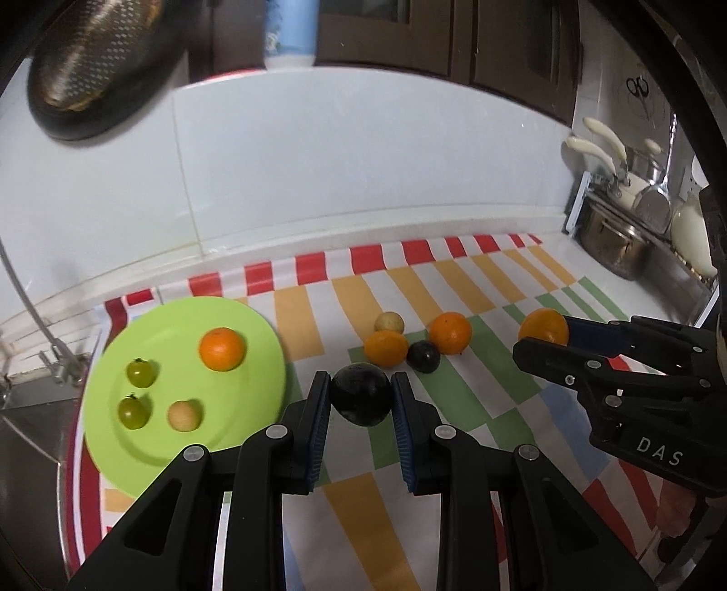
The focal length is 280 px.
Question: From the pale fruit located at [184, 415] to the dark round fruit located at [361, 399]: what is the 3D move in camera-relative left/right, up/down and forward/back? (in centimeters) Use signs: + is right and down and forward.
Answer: [13.2, -4.5, -6.6]

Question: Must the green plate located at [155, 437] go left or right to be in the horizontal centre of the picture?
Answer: right

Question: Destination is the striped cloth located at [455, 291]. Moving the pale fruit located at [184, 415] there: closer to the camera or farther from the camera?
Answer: farther

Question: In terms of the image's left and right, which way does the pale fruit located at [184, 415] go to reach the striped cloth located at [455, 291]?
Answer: right

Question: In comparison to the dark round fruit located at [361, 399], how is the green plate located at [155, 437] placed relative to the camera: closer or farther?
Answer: farther

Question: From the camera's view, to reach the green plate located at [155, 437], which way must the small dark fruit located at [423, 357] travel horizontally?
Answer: left

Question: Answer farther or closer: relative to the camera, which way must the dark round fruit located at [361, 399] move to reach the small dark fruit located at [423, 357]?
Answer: farther

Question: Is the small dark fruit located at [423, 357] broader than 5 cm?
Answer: no

